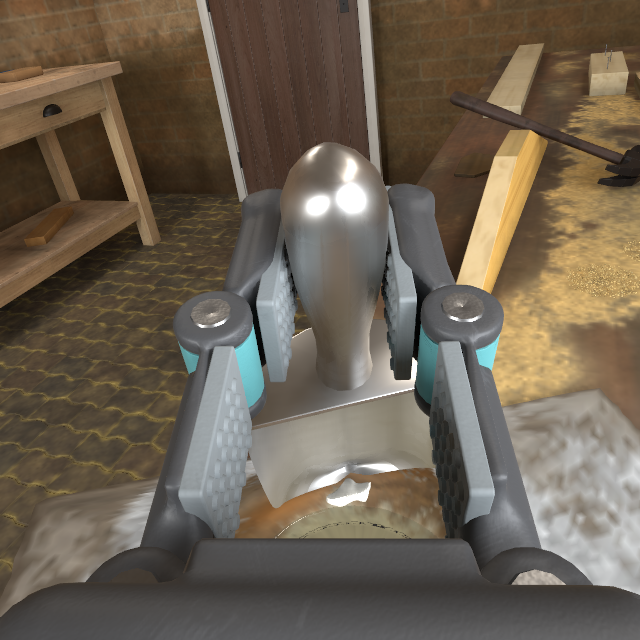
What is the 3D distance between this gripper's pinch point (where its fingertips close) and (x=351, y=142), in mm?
2911

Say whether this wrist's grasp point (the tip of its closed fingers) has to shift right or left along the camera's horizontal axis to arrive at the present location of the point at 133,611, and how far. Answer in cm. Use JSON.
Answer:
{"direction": "left", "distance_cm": 2.3}

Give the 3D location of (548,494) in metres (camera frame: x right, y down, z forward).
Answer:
(0.145, 0.110, 0.349)

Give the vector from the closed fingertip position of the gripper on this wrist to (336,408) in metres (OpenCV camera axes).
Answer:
(0.001, 0.042, 0.034)

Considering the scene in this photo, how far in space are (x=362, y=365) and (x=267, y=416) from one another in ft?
0.109

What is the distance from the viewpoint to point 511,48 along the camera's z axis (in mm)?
2488

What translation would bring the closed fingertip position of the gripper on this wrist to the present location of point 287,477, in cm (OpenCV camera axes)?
(-1.9, 8.6, 11.5)

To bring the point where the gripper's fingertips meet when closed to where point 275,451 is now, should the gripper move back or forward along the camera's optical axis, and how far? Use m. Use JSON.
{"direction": "forward", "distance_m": 0.084}

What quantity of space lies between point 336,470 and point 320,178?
21.9 centimetres

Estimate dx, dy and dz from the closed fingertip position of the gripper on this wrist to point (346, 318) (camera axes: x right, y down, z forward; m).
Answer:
(0.002, 0.014, -0.005)

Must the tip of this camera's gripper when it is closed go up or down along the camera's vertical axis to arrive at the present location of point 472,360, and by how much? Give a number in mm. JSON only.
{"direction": "down", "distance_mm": 21}

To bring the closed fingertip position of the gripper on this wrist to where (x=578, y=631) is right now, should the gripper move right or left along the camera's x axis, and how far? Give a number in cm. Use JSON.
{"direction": "right", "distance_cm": 1.9}

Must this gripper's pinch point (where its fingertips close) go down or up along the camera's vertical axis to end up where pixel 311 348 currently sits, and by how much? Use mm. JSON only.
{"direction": "down", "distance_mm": 24}

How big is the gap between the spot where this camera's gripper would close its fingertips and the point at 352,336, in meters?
0.020

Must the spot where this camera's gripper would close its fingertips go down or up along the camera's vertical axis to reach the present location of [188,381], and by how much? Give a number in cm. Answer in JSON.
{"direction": "down", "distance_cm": 2.6}

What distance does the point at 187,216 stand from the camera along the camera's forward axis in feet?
10.626

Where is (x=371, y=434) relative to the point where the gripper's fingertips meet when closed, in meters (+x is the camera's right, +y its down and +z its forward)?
(0.020, 0.068, 0.124)

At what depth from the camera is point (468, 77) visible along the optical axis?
2617 millimetres

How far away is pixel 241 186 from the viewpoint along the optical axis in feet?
10.749
